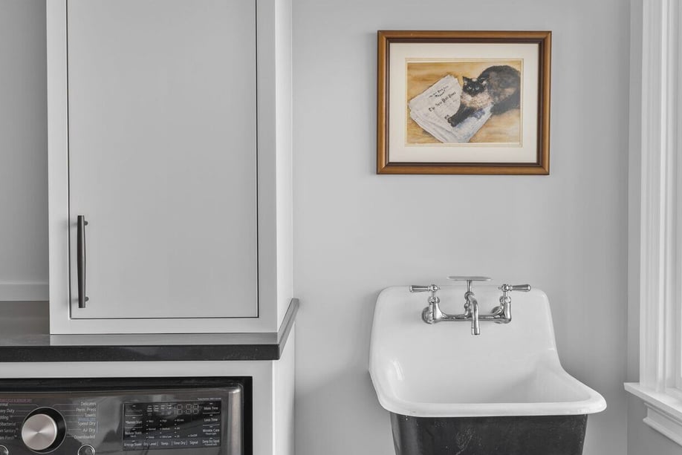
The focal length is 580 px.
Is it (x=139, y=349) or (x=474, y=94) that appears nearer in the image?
(x=139, y=349)

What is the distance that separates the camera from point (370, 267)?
1.73 meters

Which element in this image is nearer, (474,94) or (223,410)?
(223,410)

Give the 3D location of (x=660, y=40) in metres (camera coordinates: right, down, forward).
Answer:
(0.86, -0.51, 1.58)

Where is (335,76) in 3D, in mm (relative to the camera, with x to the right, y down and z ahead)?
(-17, -445, 1708)

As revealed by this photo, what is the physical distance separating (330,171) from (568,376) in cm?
88

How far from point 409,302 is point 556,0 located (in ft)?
3.26

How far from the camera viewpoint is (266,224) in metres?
1.22

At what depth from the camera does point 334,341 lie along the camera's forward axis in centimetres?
173

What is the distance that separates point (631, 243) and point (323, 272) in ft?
3.00

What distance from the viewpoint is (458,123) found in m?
1.71

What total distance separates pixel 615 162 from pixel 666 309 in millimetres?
448

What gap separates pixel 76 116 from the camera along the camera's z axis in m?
1.20

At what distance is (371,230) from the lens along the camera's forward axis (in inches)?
67.8

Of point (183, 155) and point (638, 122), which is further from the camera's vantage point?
point (638, 122)

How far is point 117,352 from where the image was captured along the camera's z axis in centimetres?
110

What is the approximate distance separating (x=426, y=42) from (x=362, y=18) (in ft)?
0.67

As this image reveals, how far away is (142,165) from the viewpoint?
121 centimetres

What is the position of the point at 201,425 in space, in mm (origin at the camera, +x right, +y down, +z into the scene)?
(-260, 370, 1071)

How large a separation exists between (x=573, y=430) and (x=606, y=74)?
3.42 feet

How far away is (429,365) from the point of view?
1.68 metres
